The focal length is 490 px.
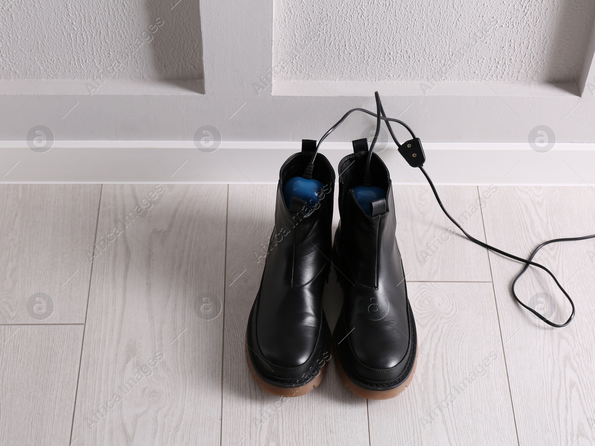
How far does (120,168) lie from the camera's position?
1015 millimetres

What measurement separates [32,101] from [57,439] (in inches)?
23.4

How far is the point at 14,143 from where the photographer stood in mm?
973

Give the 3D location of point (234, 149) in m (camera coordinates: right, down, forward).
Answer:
(-0.13, -0.15, 0.98)

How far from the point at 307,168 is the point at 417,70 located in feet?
1.02

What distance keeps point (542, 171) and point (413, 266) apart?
1.18ft

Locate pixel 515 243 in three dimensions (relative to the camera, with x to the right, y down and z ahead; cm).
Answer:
(44, 4, 100)

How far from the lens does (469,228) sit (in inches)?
39.9

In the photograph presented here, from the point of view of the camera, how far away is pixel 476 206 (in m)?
1.04

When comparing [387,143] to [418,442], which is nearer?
[418,442]

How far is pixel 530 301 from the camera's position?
93 centimetres

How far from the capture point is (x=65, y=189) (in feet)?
3.40

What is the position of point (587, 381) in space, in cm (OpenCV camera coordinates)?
(50, 27, 85)

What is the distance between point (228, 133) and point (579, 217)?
749 mm

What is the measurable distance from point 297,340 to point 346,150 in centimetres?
40

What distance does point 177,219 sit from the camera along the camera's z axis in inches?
39.6

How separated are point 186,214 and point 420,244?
0.48 m

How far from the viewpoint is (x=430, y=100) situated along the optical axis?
922 mm

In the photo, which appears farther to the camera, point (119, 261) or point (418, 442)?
point (119, 261)

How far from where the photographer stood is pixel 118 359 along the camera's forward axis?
0.84m

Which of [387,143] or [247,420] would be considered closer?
[247,420]
